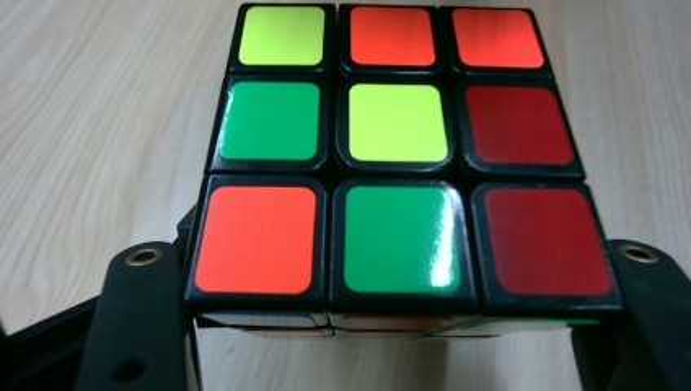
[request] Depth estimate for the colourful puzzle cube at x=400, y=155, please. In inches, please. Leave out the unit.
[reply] 2.7
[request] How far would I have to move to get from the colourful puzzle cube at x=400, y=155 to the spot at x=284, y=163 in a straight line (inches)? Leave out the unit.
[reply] 0.9
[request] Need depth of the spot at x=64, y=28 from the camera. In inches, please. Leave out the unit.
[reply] 8.0
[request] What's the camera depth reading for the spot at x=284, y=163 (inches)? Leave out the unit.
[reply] 2.7
